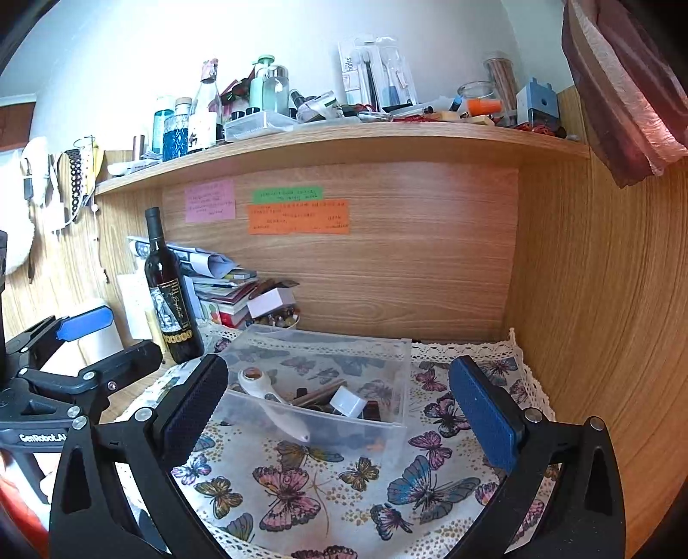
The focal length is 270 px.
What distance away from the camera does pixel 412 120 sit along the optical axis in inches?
8.49

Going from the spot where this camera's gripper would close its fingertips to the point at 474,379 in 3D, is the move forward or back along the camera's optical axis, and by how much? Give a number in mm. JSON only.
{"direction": "back", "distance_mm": 44}

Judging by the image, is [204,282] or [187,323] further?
[204,282]

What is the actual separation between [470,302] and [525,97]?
376 millimetres

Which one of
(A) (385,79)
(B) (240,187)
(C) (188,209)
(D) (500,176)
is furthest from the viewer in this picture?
(C) (188,209)

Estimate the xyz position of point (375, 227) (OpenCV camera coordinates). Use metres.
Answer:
(0.067, -0.103, 0.466)

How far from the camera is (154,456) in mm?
44

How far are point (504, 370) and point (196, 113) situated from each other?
0.611 meters

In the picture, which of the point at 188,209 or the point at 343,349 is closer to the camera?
the point at 343,349

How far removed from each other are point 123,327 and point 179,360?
0.173 metres

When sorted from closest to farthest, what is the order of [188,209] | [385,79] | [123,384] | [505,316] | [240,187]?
[123,384] → [385,79] → [505,316] → [240,187] → [188,209]

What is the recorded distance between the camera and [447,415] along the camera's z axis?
1.008 ft

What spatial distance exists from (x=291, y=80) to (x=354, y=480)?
65.6 centimetres

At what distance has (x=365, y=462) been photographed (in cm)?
25.2

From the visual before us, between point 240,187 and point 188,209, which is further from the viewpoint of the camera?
point 188,209

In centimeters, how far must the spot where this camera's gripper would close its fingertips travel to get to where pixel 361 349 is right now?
33.8

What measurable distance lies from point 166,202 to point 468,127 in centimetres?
64.9

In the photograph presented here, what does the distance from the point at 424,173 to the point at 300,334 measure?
0.340 metres

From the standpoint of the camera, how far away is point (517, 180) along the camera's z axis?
0.370m

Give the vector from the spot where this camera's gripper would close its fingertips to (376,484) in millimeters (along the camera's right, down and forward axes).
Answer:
(40, 174, 92)

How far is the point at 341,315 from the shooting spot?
1.764 ft

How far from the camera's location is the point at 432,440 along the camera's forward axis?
268 mm

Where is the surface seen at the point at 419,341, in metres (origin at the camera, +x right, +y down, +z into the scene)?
(0.166, 0.114, 0.517)

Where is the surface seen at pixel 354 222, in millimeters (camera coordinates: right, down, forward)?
(30, -112, 471)

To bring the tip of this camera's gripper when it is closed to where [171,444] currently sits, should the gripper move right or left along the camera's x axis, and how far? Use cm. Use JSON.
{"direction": "left", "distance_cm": 5.0}

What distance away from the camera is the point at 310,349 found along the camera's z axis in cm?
47.0

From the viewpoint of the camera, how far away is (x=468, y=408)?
8.5 centimetres
